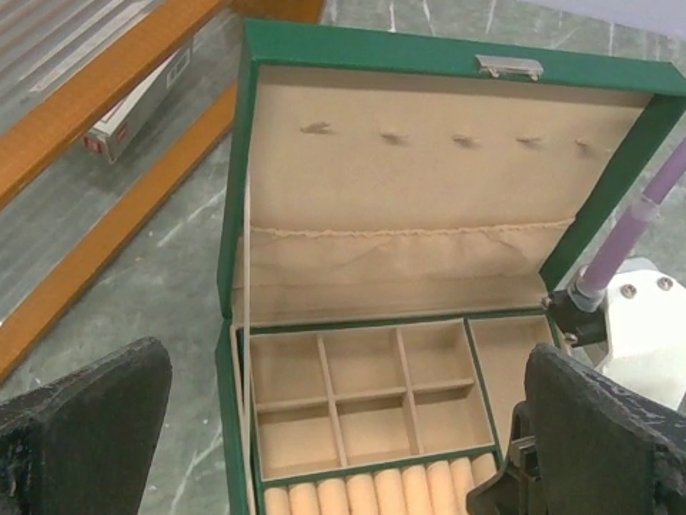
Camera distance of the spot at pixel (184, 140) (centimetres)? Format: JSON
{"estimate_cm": 45.3}
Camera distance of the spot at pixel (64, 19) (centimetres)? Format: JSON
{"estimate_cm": 38.6}
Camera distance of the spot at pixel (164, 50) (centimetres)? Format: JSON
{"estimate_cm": 30.9}
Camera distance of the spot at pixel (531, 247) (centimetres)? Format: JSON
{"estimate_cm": 40.4}
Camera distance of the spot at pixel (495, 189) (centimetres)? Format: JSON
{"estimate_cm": 35.8}
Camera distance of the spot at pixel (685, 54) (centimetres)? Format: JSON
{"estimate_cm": 71.7}
